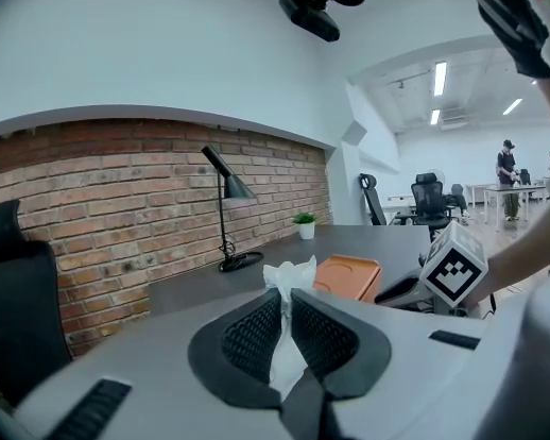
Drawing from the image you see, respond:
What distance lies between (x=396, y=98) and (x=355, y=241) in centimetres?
427.6

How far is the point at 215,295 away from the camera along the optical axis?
0.469 meters

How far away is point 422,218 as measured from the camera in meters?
1.853

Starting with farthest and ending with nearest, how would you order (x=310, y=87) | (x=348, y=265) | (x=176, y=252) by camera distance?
1. (x=310, y=87)
2. (x=176, y=252)
3. (x=348, y=265)

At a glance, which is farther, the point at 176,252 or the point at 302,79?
the point at 302,79

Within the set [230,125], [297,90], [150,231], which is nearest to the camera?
[150,231]

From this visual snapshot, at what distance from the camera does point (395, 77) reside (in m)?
1.896

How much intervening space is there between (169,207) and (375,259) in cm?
85.7

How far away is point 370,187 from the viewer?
4.620 ft

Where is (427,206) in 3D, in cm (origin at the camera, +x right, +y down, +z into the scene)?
(235.6, -16.8, 185.3)

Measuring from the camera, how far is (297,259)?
2.199ft

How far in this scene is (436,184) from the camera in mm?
1798

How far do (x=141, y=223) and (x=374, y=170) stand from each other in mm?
3520

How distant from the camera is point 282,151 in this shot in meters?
1.063

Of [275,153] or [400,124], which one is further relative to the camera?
[400,124]

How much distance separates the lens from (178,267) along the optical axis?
2.149ft

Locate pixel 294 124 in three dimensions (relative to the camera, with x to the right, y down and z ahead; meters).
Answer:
(0.124, -0.638, 0.955)

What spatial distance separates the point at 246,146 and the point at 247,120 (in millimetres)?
171

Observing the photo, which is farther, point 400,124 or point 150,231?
point 400,124

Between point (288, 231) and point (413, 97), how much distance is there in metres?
4.608

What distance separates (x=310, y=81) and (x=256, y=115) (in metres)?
0.850

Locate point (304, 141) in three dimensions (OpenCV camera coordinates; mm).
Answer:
(218, -598, 1118)

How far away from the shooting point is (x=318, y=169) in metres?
1.348
